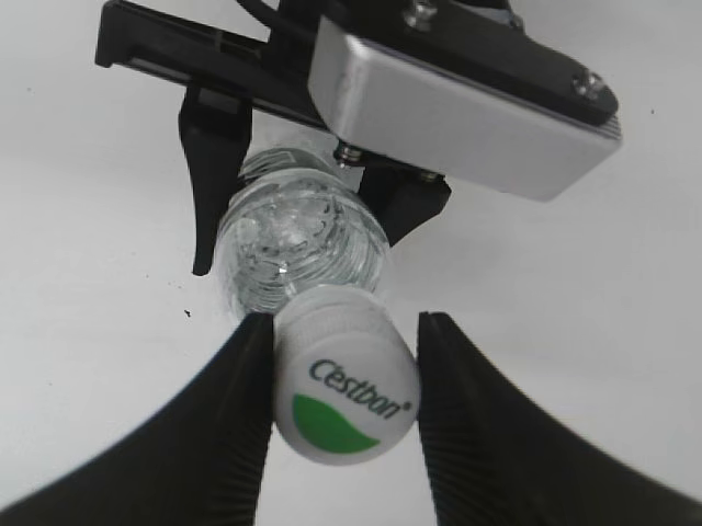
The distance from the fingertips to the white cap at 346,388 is 0.02m.
